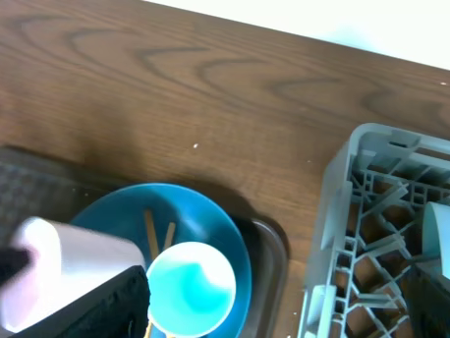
Question: Would moving the gripper 16 centimetres in its pointing direction leave it still before the black tray at <19, 186>?
Answer: Yes.

Question: In this wrist-cam shot, is the black tray at <19, 186> on the left or the right side of the fingers?
Answer: Left.

